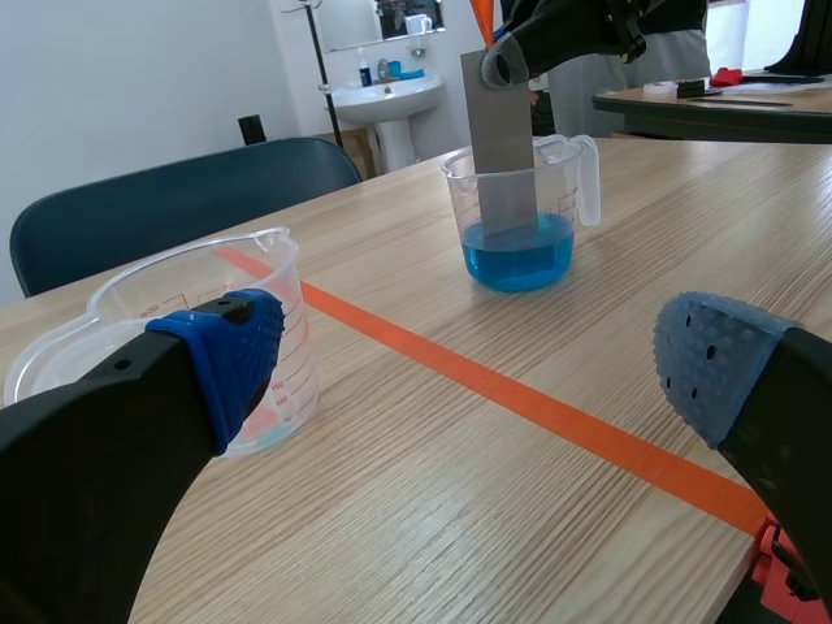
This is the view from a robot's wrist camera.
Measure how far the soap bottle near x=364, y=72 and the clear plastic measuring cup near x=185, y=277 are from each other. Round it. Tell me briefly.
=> Best guess: 258 centimeters.
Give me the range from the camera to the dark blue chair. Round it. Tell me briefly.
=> Depth: 59 centimeters.
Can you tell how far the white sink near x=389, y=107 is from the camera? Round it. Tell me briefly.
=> Close to 232 centimeters.
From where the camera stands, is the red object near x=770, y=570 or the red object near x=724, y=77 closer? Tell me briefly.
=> The closer one is the red object near x=770, y=570.
